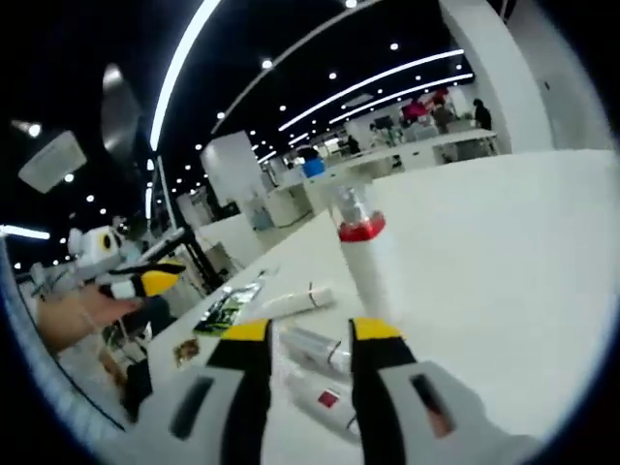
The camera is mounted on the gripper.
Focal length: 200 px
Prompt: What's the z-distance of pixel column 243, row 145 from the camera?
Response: 4.57 metres.

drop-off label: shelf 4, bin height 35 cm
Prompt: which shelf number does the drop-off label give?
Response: the label says shelf 4.

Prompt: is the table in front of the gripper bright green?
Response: no, the table is white.

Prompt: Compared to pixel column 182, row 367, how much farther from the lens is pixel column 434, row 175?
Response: 0.44 metres.

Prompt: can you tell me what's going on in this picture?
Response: a gripper with yellow tips is over a white table with a few tubes, a bottle with a red band and a shiny packet, in a big office with a dark ceiling and strip lights.

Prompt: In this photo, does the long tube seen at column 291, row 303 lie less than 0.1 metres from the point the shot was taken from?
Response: No.

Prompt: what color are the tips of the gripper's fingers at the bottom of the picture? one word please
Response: yellow

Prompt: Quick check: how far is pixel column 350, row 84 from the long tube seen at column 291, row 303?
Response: 5.08 metres.

